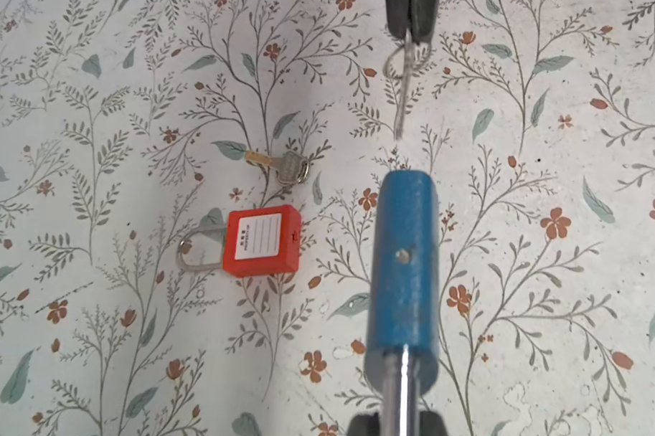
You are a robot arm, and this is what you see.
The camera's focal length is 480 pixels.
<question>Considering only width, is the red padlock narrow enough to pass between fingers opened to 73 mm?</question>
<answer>yes</answer>
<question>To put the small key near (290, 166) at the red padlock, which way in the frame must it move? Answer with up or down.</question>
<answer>down</answer>
